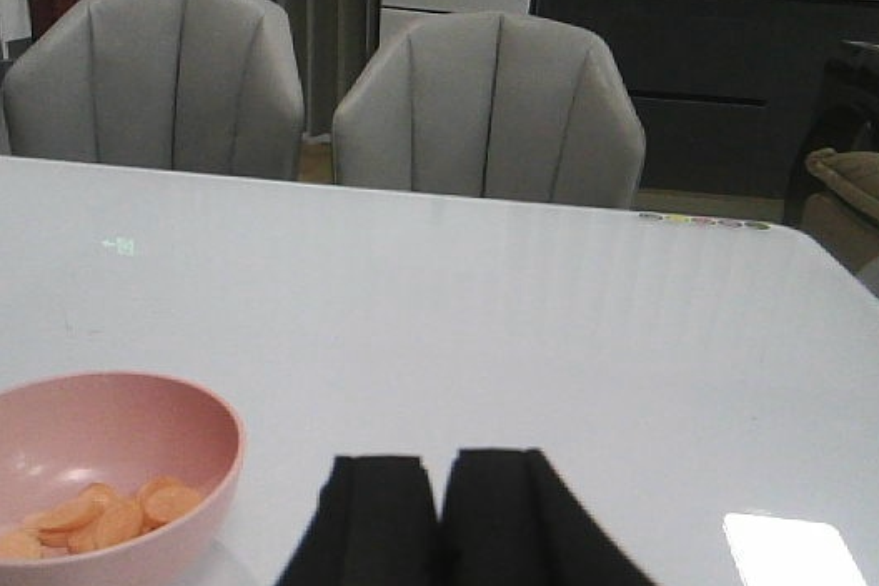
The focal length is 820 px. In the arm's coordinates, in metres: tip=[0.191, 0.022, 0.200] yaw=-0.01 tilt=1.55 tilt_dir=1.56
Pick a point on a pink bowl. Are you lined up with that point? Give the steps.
Pink bowl: at (19, 451)
Where the gripper would land if it went straight down: below the image
Offset right in the image ≈ -0.185 m
Offset up in the image ≈ 0.227 m
Image right, in the arm's axes = (cos(yaw), sin(yaw)) = (cos(-0.01), sin(-0.01)) = (1.000, -0.010)
Image up, in the arm's axes = (-sin(yaw), cos(yaw)) = (0.010, 1.000)
Move = offset right · image right + offset up · image up = -0.185 · (1.000, -0.010) + 0.227 · (0.010, 1.000) = (-0.183, 0.229) m
New position = tip + move = (0.191, 0.022) + (-0.183, 0.229) = (0.008, 0.251) m
Length of the move = √((-0.183)² + 0.229²) = 0.293 m
Lined up (within 0.02 m)? 0.293 ≥ 0.02, so no
